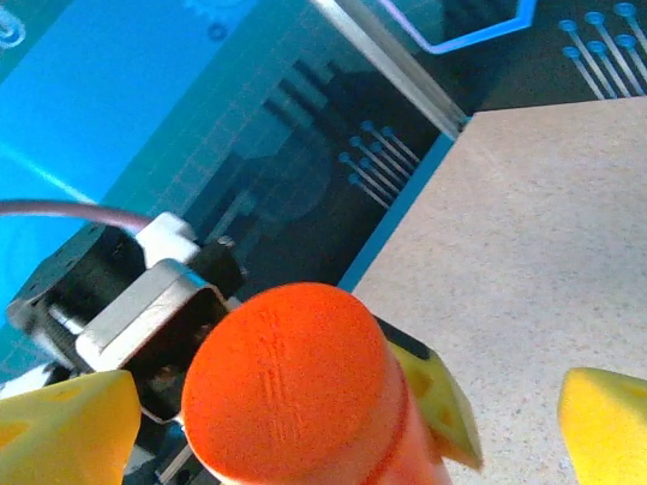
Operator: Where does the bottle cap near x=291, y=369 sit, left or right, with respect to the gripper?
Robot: left
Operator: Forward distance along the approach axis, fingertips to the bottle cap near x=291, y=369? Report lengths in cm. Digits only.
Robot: 1.0
